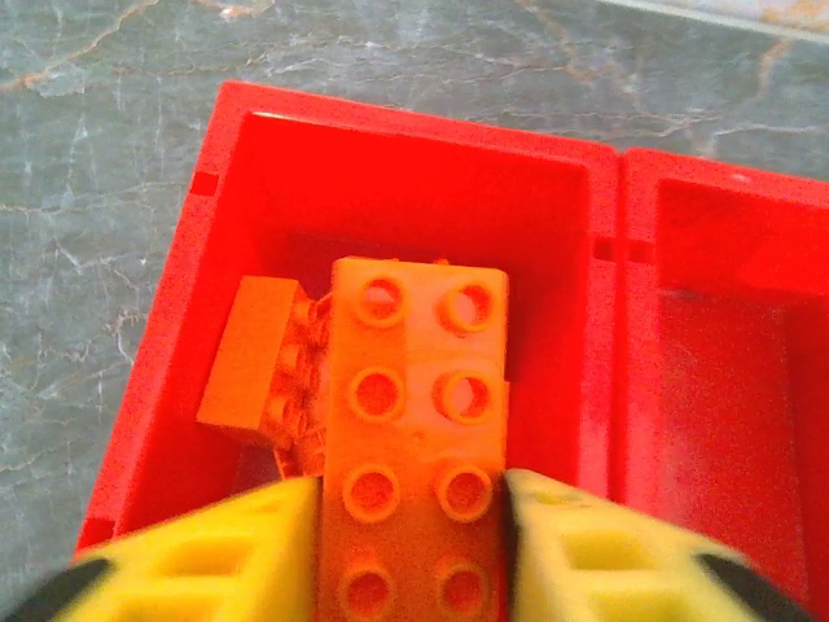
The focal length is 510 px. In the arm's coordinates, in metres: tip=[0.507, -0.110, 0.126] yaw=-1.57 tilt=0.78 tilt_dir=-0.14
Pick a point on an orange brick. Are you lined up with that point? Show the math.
Orange brick: pixel (416, 389)
Where the gripper would land if it went straight down: (414, 500)
Error right in the image: about -0.001 m
Error up in the image: about 0.018 m
Image right, in the arm's axes = (cos(yaw), sin(yaw)) = (cos(-1.57), sin(-1.57)) = (0.001, -1.000)
Image up, in the arm's axes = (-sin(yaw), cos(yaw)) = (1.000, 0.001)
Move = error right * image right + error up * image up = -0.001 * (0.001, -1.000) + 0.018 * (1.000, 0.001) = (0.018, 0.001) m
Target = tip + move = (0.507, -0.110) + (0.018, 0.001) = (0.525, -0.109) m
Distance to move = sqrt(0.018^2 + 0.001^2) = 0.018 m
Lined up (within 0.02 m)? 0.018 < 0.02, so yes
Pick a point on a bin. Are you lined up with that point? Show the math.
Bin: pixel (389, 117)
Where the gripper would land if it went straight down: (414, 500)
Error right in the image: about -0.003 m
Error up in the image: about 0.104 m
Image right, in the arm's axes = (cos(yaw), sin(yaw)) = (cos(-1.57), sin(-1.57)) = (0.001, -1.000)
Image up, in the arm's axes = (-sin(yaw), cos(yaw)) = (1.000, 0.001)
Move = error right * image right + error up * image up = -0.003 * (0.001, -1.000) + 0.104 * (1.000, 0.001) = (0.104, 0.003) m
Target = tip + move = (0.507, -0.110) + (0.104, 0.003) = (0.611, -0.107) m
Distance to move = sqrt(0.104^2 + 0.003^2) = 0.104 m
Lined up (within 0.02 m)? 0.104 >= 0.02, so no
